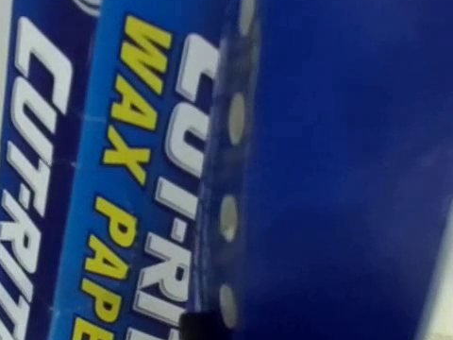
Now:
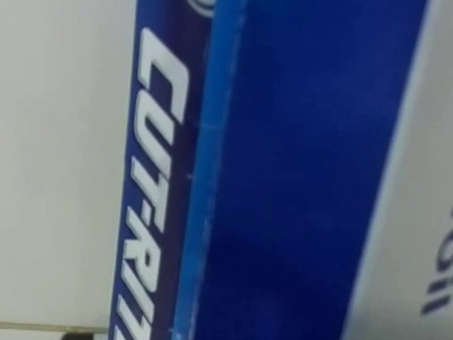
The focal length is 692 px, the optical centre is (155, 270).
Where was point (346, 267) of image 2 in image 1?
moved
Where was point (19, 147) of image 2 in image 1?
out of view
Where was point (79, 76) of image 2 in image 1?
out of view
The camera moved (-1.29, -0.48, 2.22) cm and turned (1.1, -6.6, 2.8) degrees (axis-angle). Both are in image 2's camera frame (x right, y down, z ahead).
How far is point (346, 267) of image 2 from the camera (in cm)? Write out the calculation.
Match in image 1: it moved, so can't triangulate
Depth ≈ 12.7 cm
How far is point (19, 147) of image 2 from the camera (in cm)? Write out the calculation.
Match in image 1: out of view, so can't triangulate
Depth ≈ 21.3 cm
